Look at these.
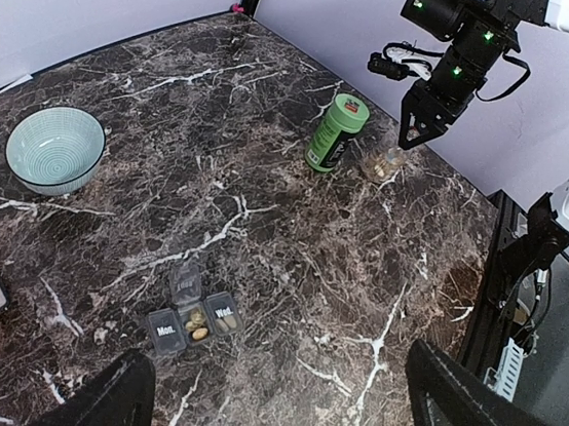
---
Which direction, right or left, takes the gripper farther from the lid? right
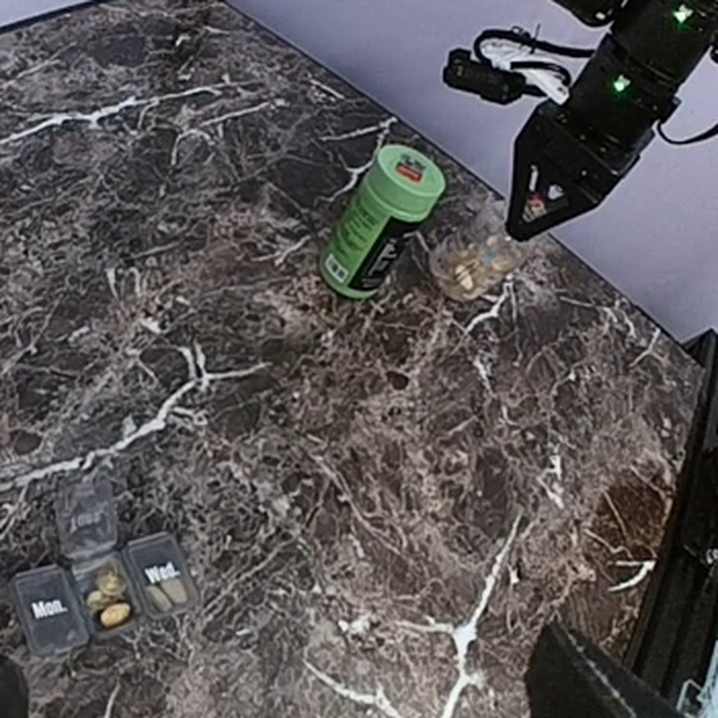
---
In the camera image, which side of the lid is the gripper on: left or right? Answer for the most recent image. right
